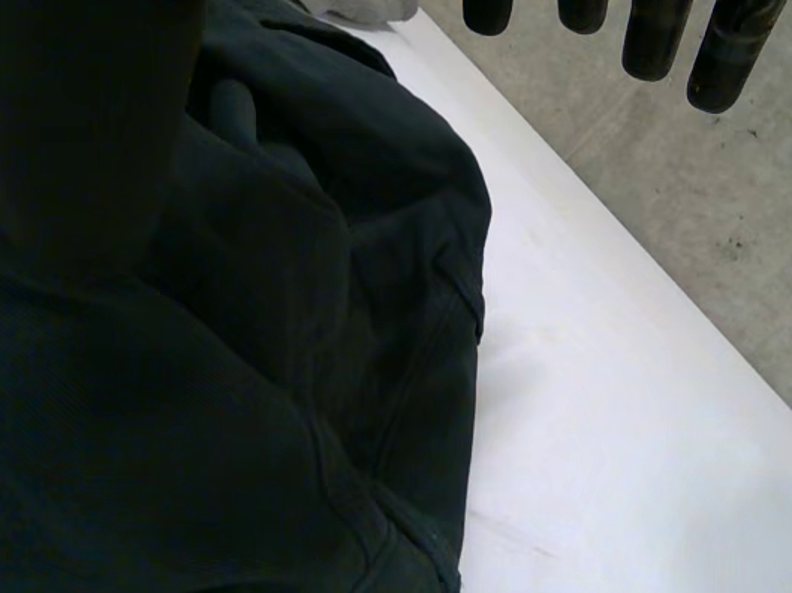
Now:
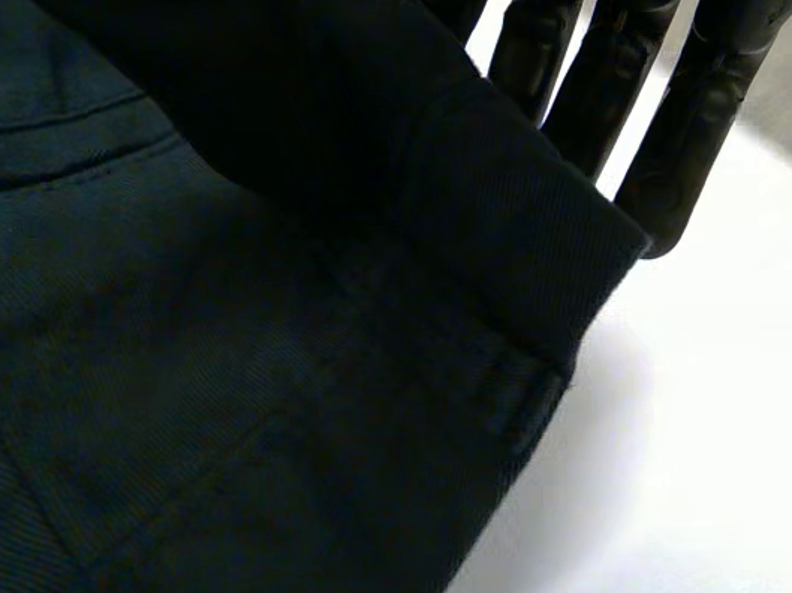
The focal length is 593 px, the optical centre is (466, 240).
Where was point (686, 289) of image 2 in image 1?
[530, 288]
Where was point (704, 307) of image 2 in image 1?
[540, 301]
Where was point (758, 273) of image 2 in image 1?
[574, 284]
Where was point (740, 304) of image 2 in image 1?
[561, 302]
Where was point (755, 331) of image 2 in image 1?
[568, 320]
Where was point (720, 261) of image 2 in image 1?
[552, 273]
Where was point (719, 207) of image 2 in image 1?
[555, 236]
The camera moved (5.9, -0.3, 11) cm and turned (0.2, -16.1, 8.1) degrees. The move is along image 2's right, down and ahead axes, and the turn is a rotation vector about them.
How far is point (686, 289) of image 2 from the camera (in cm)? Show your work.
Match in image 1: (530, 288)
Lens distortion: small
Corrected for the turn = (530, 288) rotated by (-0.2, 16.1, -8.1) degrees = (715, 271)
Disparity in x = 715 - 686 = 29 px
Pixels from centre = 715 - 466 = 249 px
Depth = (focal length * move right - pixels from centre * move ahead) / disparity = (593 * 5.9 - 249 * 11) / 29 = (3498.7 - 2739) / 29 = 759.7 / 29 = 26.2 cm
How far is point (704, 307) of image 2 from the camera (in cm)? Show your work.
Match in image 1: (540, 301)
Lens distortion: small
Corrected for the turn = (540, 301) rotated by (-0.2, 16.1, -8.1) degrees = (729, 284)
Disparity in x = 729 - 704 = 25 px
Pixels from centre = 729 - 466 = 263 px
Depth = (focal length * move right - pixels from centre * move ahead) / disparity = (593 * 5.9 - 263 * 11) / 25 = (3498.7 - 2893) / 25 = 605.7 / 25 = 24.2 cm
